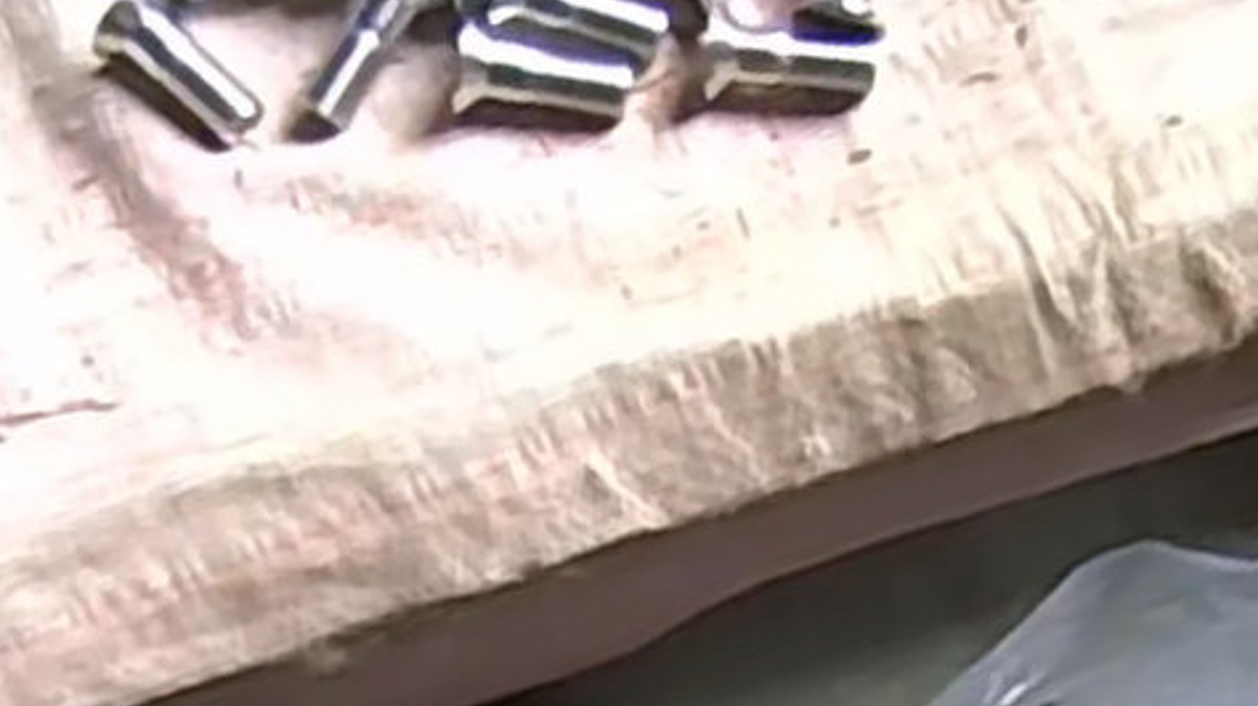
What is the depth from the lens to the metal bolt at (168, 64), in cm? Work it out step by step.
Edges: (104, 14), (255, 127)
Physical size parallel to the image plane ≈ 3.9 cm
Size in the image = √((255 − 104)² + (127 − 14)²) = 189 px
Focal length ≈ 1960 px
Distance = focal length × physical size / size in the image = 1960 × 3.9 / 189 = 40.4 cm
